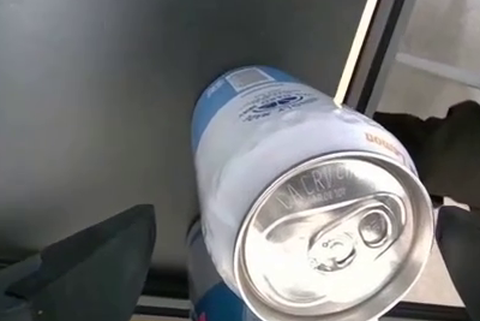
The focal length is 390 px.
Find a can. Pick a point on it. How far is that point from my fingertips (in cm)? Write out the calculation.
Where the fingertips would meet: pixel (295, 222), depth ≈ 11.0 cm
Can: pixel (316, 203), depth ≈ 9.9 cm
Forward = object depth − fingertip depth = 9.9 − 11.0 = -1.1 cm
Right of the fingertips ≈ 0.4 cm
Down from the fingertips ≈ -0.7 cm
Total distance = √(forward² + right² + down²) = √((-1.1)² + 0.4² + (-0.7)²) = 1.4 cm
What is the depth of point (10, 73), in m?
0.18
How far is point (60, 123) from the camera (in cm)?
19.2
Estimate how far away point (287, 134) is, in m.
0.10
